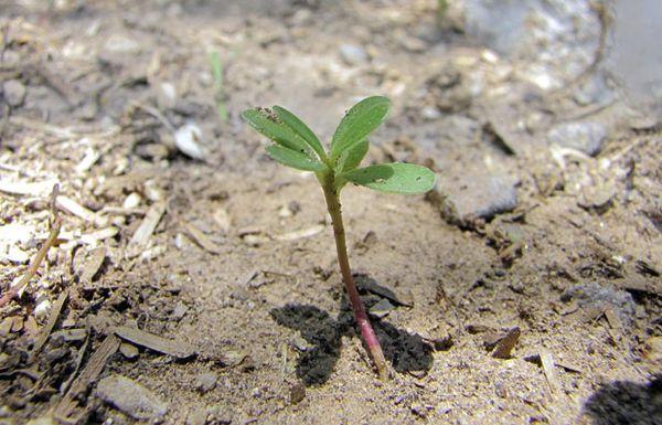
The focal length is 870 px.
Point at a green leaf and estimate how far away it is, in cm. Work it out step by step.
Pixel: (393, 178)
Edge pixels: (339, 176), (435, 179)
Apparent size = √((435 - 339)² + (179 - 176)²) = 96 px
Real size ≈ 1.5 cm
Distance = focal length × real size / apparent size = 870 × 1.5 / 96 = 13.6 cm
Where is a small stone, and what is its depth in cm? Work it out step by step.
Pixel: (473, 197)
Edge pixels: (430, 201), (516, 192)
Apparent size = √((516 - 430)² + (201 - 192)²) = 86 px
Real size ≈ 1.9 cm
Distance = focal length × real size / apparent size = 870 × 1.9 / 86 = 19.2 cm
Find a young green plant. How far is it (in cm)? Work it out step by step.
Pixel: (341, 173)
Edge pixels: (281, 107), (385, 376)
Apparent size = √((385 - 281)² + (376 - 107)²) = 288 px
Real size ≈ 4.8 cm
Distance = focal length × real size / apparent size = 870 × 4.8 / 288 = 14.5 cm
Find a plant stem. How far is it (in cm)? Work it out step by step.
Pixel: (349, 277)
Edge pixels: (327, 176), (382, 379)
Apparent size = √((382 - 327)² + (379 - 176)²) = 210 px
Real size ≈ 3.7 cm
Distance = focal length × real size / apparent size = 870 × 3.7 / 210 = 15.3 cm
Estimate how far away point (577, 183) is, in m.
0.194
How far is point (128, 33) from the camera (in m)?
0.240
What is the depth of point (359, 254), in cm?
17.7
